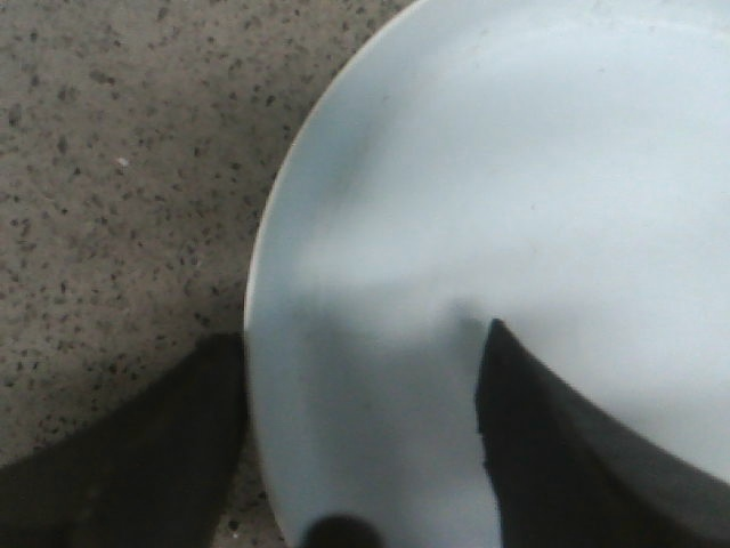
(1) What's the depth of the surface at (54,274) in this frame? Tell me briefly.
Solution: 5.3 inches.
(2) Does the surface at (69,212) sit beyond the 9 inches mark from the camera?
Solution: Nope.
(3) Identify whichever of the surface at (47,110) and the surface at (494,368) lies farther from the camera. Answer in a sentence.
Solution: That would be the surface at (47,110).
